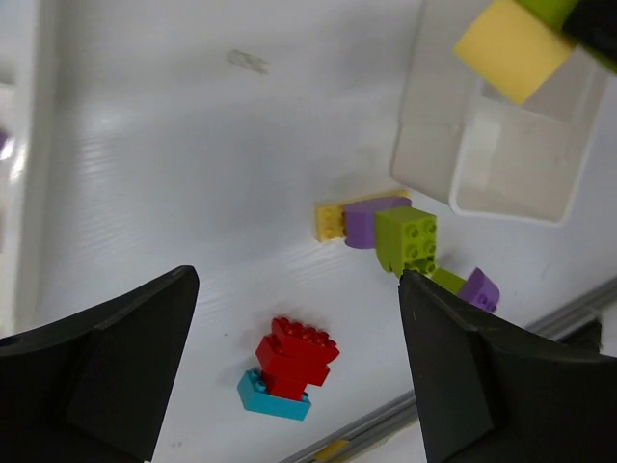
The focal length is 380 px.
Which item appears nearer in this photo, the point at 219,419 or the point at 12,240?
the point at 12,240

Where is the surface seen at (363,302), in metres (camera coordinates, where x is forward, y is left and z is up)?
(0.388, -0.057, -0.069)

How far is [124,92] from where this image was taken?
0.257m

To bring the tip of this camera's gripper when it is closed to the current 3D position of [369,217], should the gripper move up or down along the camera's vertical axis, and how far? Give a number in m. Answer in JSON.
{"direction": "up", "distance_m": 0.031}

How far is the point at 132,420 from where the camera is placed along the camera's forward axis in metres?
0.100

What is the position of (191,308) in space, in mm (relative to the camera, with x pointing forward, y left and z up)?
(147, 46, -29)

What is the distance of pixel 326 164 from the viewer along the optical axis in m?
0.330

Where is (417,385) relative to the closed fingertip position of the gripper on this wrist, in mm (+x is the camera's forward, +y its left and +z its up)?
(-27, -42, -32)

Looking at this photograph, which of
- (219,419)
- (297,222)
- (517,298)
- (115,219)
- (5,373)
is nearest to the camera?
(5,373)

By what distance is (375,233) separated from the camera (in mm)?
310

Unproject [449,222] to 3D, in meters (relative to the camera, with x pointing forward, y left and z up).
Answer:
(0.405, -0.151, 0.014)

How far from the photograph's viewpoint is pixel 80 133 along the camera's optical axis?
0.253m

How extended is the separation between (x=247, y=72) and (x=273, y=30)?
0.123ft

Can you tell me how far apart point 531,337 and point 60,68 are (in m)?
0.291

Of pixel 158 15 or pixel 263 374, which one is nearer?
pixel 158 15

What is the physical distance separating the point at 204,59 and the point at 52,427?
0.260 metres

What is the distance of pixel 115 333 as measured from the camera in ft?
0.296

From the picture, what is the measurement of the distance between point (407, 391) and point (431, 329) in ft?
1.269

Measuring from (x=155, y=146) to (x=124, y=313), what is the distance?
207 millimetres

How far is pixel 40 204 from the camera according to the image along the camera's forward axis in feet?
0.793

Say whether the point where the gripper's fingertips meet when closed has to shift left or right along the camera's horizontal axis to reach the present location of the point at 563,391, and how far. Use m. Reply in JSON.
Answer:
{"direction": "right", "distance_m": 0.041}

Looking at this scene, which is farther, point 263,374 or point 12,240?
point 263,374

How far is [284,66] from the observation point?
0.294 m

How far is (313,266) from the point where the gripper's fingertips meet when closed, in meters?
0.204

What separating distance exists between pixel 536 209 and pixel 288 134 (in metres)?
0.238

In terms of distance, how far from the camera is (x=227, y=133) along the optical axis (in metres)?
0.291

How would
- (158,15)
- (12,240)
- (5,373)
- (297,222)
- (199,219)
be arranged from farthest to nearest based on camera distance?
(297,222) → (199,219) → (158,15) → (12,240) → (5,373)
